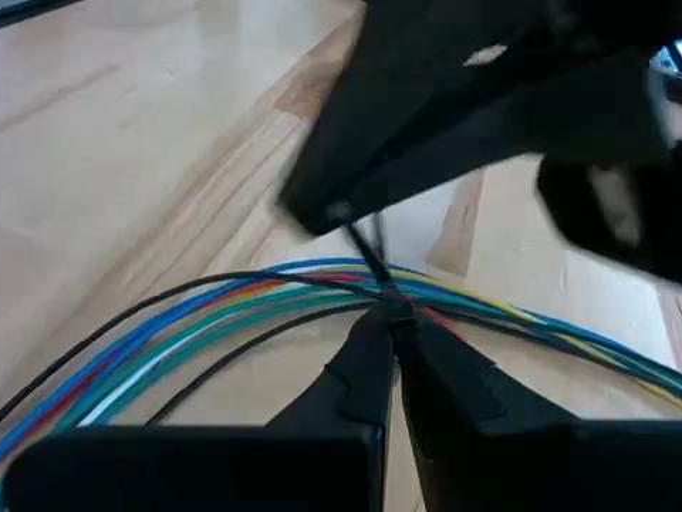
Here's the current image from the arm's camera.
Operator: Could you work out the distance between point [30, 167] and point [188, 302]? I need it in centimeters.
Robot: 10 cm.
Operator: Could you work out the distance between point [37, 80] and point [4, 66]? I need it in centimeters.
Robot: 2 cm.
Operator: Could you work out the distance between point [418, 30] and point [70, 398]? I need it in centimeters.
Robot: 14 cm.
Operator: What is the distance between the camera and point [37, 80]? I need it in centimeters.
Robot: 24 cm.
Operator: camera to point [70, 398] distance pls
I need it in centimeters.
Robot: 14 cm.
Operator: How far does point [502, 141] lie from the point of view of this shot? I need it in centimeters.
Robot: 11 cm.
